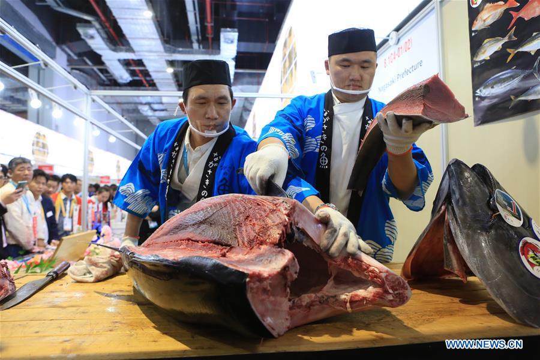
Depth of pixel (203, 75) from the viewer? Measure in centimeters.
It's roughly 191.7 cm from the lens.

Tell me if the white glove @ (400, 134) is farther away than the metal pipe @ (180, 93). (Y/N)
N

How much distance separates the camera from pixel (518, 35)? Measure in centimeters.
185.9 cm or so.

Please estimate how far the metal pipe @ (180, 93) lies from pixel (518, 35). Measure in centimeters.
About 322.0 cm.

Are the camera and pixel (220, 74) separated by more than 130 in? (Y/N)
N

